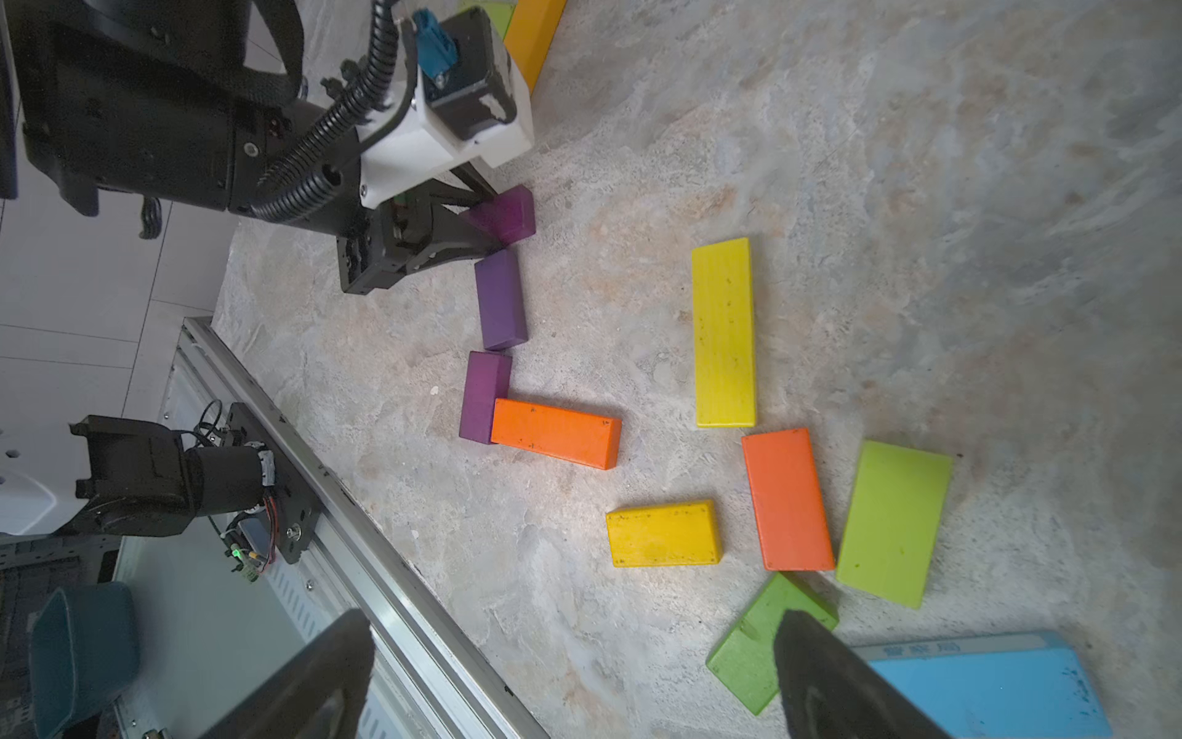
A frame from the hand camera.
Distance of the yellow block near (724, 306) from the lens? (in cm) Approximately 21.6cm
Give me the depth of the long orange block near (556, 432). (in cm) Approximately 26.3cm
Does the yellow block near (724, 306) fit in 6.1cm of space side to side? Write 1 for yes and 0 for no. 1
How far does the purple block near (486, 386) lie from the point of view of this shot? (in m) Approximately 0.295m
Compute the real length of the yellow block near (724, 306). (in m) Approximately 0.090m
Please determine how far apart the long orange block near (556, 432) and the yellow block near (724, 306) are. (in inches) Approximately 4.8in
